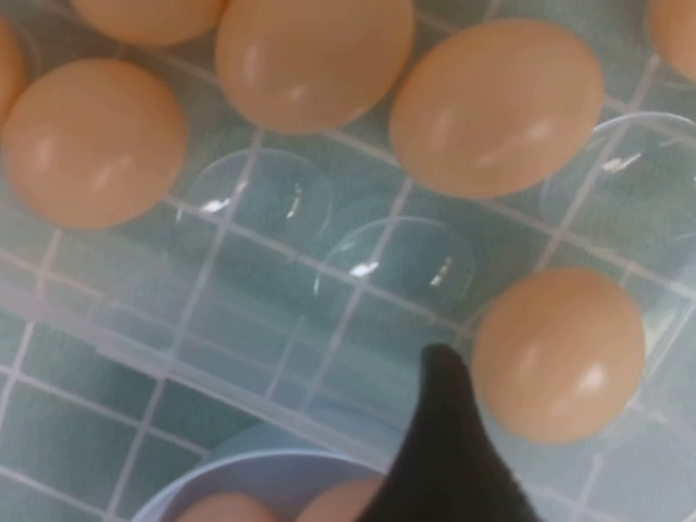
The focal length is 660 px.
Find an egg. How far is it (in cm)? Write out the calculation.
Pixel: (496, 109)
Endpoints: (398, 157), (595, 59)
Span in pixels = √((595 − 398)² + (157 − 59)²) = 220 px
Actual span ≈ 5.1 cm
Depth = focal length × actual span / span in pixels = 660 × 5.1 / 220 = 15.3 cm
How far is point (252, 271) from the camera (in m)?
0.213
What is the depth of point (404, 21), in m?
0.158
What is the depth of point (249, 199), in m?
0.207
